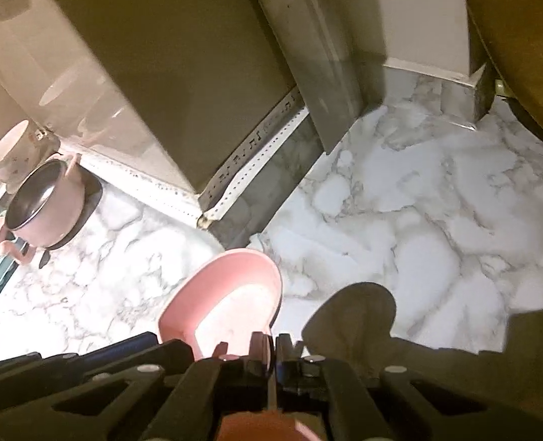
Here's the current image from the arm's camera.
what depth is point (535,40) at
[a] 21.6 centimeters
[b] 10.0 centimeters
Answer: a
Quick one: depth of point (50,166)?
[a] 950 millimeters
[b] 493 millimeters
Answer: b
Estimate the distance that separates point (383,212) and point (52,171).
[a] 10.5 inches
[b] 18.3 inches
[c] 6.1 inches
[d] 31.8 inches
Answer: b
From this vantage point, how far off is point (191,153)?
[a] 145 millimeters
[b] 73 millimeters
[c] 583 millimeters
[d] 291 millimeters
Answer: d
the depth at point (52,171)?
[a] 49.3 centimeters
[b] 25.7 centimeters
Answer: a
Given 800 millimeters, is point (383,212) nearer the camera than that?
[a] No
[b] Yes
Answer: b
